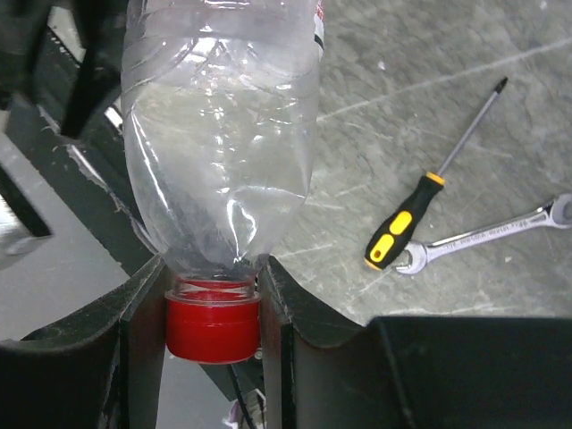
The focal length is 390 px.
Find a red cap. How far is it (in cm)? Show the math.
Pixel: (213, 331)
Endpoints: (212, 303), (213, 363)
Apparent size = √((213 − 212)² + (363 − 303)²) = 60 px
True size ≈ 1.8 cm
Distance from the camera = focal length × true size ÷ apparent size = 390 × 1.8 ÷ 60 = 11.7 cm
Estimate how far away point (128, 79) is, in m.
0.12
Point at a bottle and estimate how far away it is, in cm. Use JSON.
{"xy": [221, 88], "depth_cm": 11.9}
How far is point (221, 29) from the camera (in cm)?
11.9
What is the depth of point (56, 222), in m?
0.45
